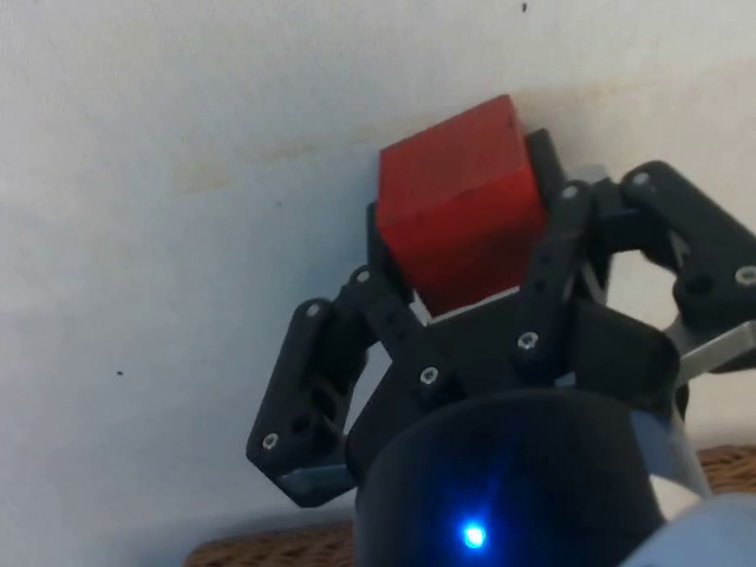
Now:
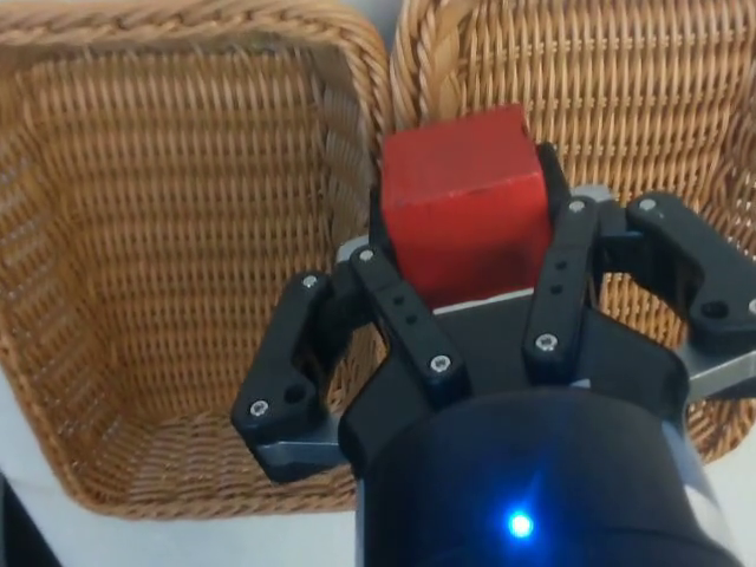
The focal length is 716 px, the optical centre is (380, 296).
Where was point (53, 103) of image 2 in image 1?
out of view
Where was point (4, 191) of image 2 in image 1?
out of view
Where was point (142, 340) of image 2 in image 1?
out of view
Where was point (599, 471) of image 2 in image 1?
on the gripper
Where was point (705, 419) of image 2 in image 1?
out of view
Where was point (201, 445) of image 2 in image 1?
out of view
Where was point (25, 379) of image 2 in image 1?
out of view
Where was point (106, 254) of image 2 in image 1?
out of view
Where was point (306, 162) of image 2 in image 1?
out of view
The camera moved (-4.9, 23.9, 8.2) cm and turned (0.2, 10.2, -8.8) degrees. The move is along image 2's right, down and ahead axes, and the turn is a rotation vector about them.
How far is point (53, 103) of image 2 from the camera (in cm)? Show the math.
In image 1: out of view, so can't triangulate
Depth by eye ≈ 32.9 cm
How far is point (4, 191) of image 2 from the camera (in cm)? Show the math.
In image 1: out of view, so can't triangulate
Depth by eye ≈ 32.6 cm
